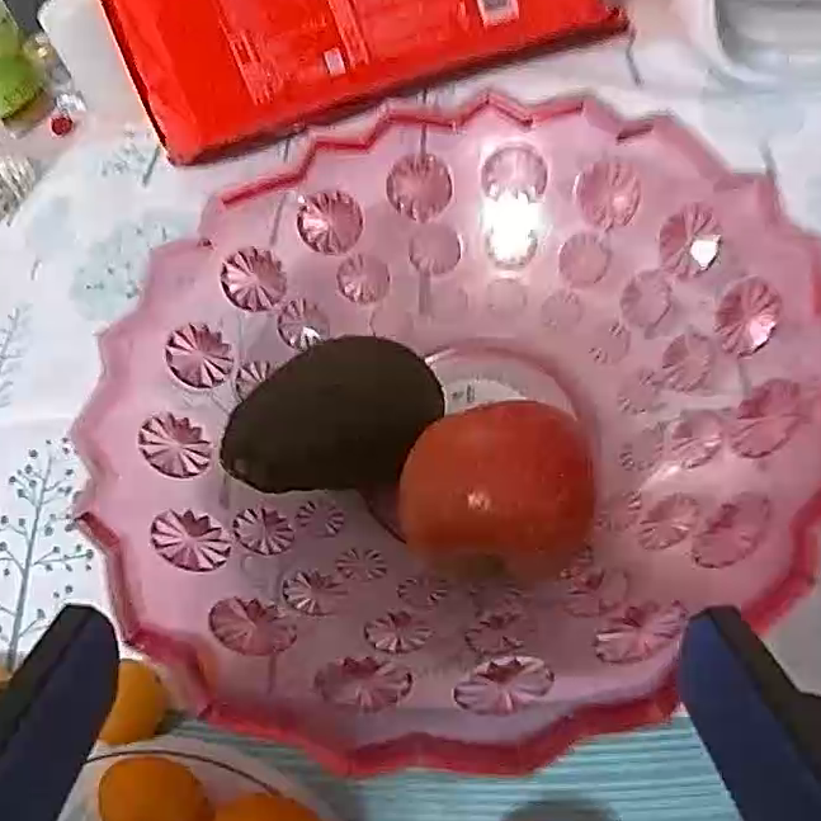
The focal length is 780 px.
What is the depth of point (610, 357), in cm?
30.7
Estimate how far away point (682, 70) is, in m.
0.412
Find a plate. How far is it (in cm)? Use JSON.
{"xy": [569, 254], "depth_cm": 32.3}
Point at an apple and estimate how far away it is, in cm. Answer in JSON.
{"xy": [498, 484], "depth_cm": 22.9}
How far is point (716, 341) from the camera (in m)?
0.271
